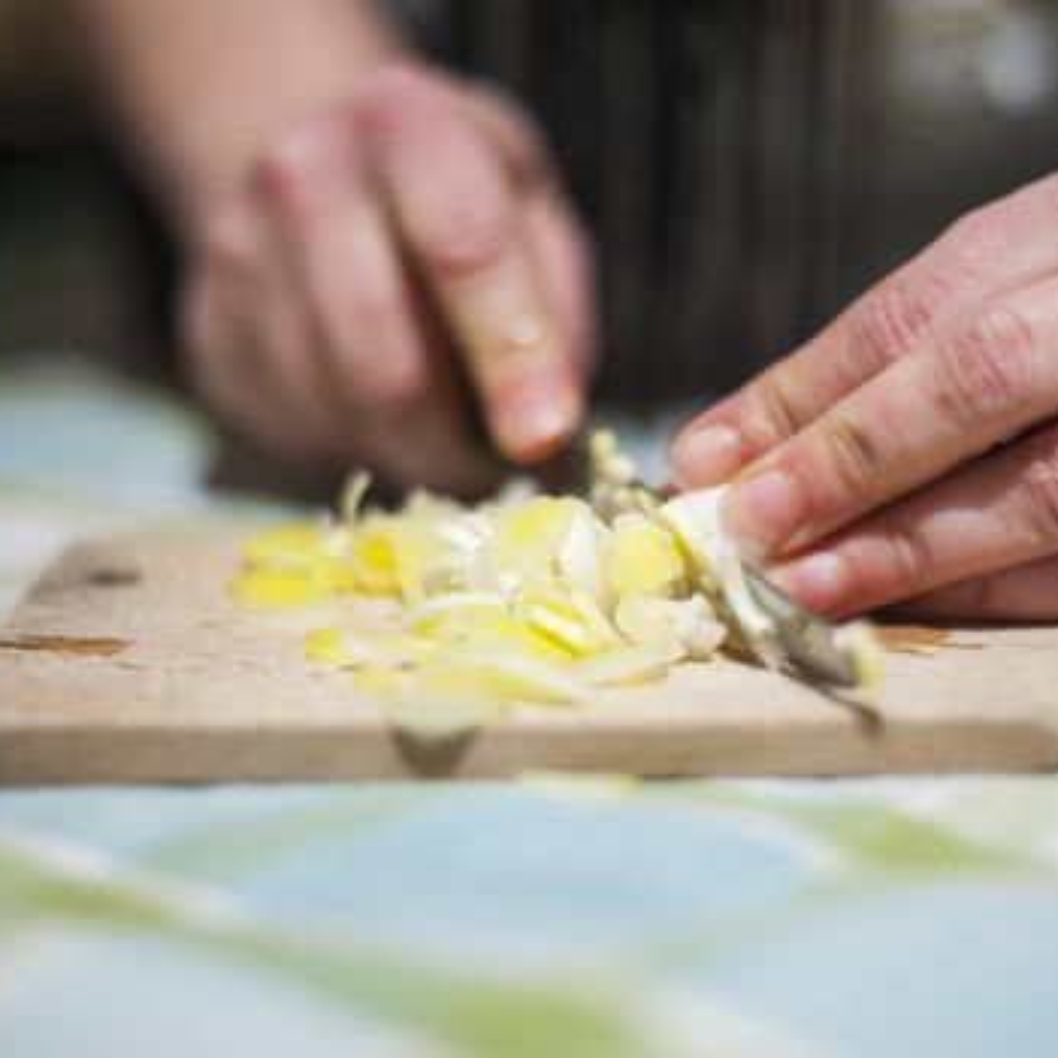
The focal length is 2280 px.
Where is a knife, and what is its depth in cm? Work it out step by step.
Position in the image: (766, 593)
Opposite edges: (566, 448), (856, 678)
Span in the image = √((856 - 566)² + (678 - 448)²) = 370 px
Actual span ≈ 5.9 cm
Depth = focal length × actual span / span in the image = 2280 × 5.9 / 370 = 36.4 cm
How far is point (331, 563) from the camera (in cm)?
43.1
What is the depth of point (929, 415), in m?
0.375
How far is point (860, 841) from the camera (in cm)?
32.5
